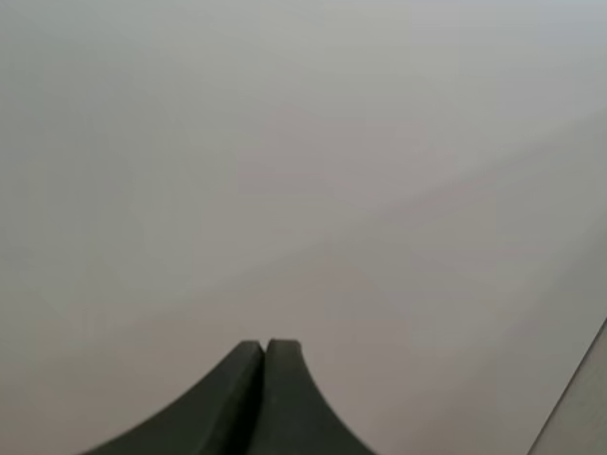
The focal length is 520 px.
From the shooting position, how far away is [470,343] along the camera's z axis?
20.73 inches

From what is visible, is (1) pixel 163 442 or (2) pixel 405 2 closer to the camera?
(1) pixel 163 442

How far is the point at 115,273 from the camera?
0.438 m

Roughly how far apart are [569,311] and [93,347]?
1.521 ft

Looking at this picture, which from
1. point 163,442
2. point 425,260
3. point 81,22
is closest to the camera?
point 163,442

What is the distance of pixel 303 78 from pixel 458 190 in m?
0.164

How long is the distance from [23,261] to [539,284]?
46.0cm

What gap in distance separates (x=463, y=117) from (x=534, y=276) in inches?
7.36

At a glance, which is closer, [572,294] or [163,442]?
[163,442]

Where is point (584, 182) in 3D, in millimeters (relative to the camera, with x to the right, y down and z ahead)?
(251, -40, 452)

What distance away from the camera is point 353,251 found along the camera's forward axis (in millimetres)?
455

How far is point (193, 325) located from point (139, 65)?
231mm

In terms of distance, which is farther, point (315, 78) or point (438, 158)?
point (438, 158)

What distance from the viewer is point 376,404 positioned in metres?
0.555

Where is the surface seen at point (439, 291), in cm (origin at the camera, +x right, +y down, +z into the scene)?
(12.8, 6.0, 48.8)

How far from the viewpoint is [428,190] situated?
1.426ft

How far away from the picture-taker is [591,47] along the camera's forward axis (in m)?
0.395

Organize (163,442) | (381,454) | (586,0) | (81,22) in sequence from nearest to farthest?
(163,442), (81,22), (586,0), (381,454)

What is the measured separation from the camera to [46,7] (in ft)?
1.094

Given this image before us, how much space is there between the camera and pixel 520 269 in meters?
0.488

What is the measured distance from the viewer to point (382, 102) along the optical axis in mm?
393

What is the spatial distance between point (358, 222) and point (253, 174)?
0.099 metres

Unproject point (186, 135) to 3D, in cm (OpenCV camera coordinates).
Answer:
(-8.6, -6.8, 38.6)
